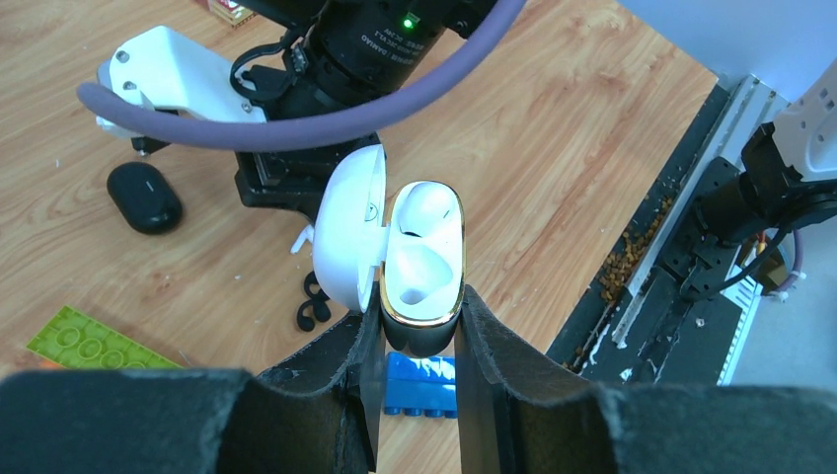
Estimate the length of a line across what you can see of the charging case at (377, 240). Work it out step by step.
True span ≈ 4.3 cm
Edge pixels: (320, 206), (463, 292)
Span in pixels = √((463 - 320)² + (292 - 206)²) = 167 px
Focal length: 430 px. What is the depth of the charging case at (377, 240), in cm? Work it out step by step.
Distance from the camera = focal length · true span / span in pixels = 430 · 4.3 / 167 = 11.1 cm
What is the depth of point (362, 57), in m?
0.211
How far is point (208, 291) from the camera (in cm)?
33.2
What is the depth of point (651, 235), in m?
0.481
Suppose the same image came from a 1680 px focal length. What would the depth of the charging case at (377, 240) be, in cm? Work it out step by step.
Distance from the camera = focal length · true span / span in pixels = 1680 · 4.3 / 167 = 43.3 cm
